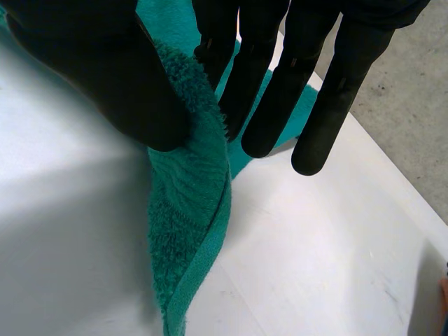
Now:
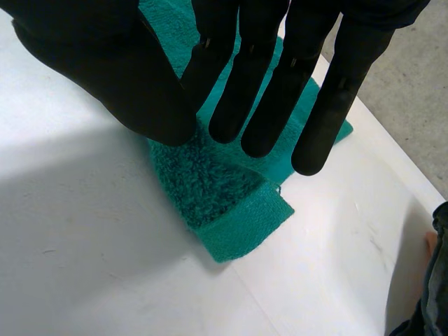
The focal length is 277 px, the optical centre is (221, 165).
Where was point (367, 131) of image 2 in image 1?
[378, 172]
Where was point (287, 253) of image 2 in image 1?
[307, 309]
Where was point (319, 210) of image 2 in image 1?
[336, 262]
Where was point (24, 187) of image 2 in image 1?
[86, 256]
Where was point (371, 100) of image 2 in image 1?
[382, 138]
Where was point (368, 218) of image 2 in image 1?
[382, 266]
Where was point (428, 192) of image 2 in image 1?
[442, 233]
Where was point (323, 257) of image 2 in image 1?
[340, 312]
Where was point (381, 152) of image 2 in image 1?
[393, 193]
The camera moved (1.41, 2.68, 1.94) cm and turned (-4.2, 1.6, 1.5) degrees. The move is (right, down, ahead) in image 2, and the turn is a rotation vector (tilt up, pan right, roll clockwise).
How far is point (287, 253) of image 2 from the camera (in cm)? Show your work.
In image 1: (307, 309)
Lens distortion: small
Corrected for the turn = (307, 309) rotated by (4.2, -1.6, -1.5) degrees = (299, 281)
Disparity in y = 281 - 253 = 28 px
Pixels from centre = 281 - 165 = 116 px
Depth = (focal length * move down - pixels from centre * move ahead) / disparity = (277 * 2.68 - 116 * 1.94) / 28 = (742.36 - 225.04) / 28 = 517.32 / 28 = 18.5 cm
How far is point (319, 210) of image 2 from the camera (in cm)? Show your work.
In image 1: (336, 262)
Lens distortion: small
Corrected for the turn = (336, 262) rotated by (4.2, -1.6, -1.5) degrees = (327, 236)
Disparity in y = 236 - 210 = 26 px
Pixels from centre = 236 - 165 = 71 px
Depth = (focal length * move down - pixels from centre * move ahead) / disparity = (277 * 2.68 - 71 * 1.94) / 26 = (742.36 - 137.74) / 26 = 604.62 / 26 = 23.3 cm
